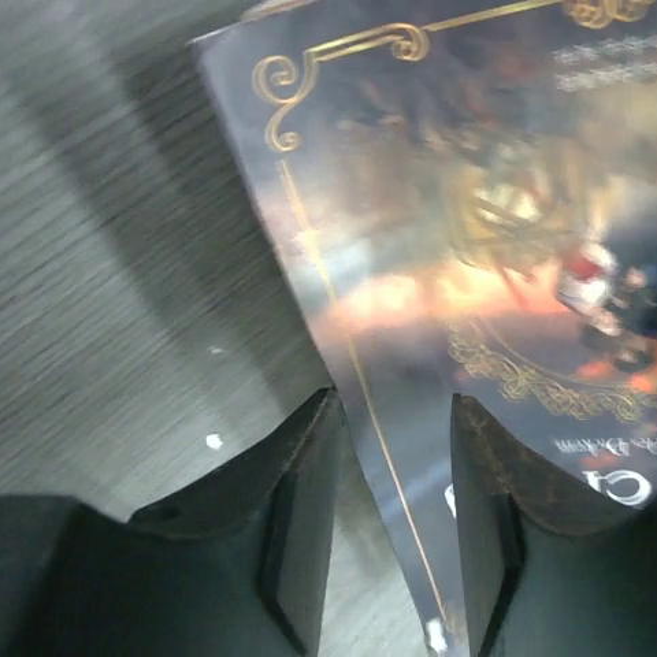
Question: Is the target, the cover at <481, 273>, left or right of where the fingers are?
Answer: Right.

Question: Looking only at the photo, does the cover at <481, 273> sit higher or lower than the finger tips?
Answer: Higher.

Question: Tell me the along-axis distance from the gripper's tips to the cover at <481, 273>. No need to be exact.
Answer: 0.02m.

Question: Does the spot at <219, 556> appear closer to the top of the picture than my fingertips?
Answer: No.

